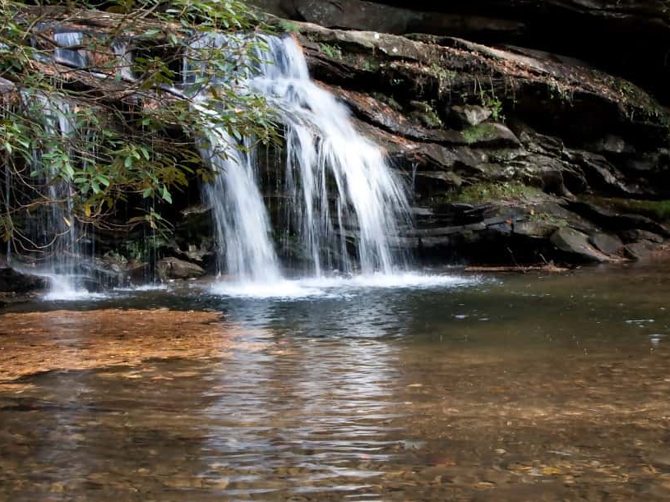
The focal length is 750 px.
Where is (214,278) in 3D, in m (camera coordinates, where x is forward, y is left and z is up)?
(10.67, 1.69, -0.40)

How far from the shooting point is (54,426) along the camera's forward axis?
3606 mm

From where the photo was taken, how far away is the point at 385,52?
1252 centimetres

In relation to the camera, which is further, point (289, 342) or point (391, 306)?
point (391, 306)

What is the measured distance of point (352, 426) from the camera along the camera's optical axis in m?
3.49

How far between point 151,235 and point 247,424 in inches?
302

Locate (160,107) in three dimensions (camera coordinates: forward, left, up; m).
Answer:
(6.43, 1.46, 1.21)

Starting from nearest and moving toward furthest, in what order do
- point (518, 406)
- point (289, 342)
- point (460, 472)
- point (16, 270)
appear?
point (460, 472) < point (518, 406) < point (289, 342) < point (16, 270)

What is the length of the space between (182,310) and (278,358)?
279 cm

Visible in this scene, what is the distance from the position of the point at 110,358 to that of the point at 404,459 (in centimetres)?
283

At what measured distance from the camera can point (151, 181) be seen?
5929 millimetres

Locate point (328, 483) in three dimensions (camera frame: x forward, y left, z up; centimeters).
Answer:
(278, 2, -87)

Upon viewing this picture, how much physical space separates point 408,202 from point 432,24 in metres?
5.25

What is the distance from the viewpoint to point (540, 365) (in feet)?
15.1

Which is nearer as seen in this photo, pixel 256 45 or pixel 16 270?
pixel 256 45

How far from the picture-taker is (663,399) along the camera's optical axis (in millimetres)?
3727

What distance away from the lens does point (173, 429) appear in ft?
11.5

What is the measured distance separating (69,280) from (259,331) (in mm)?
4786

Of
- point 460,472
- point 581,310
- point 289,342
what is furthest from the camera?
point 581,310

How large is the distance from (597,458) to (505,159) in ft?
34.6

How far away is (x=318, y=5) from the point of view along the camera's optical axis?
14.7 m

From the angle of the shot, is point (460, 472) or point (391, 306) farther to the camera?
point (391, 306)

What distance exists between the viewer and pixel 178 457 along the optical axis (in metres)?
3.12
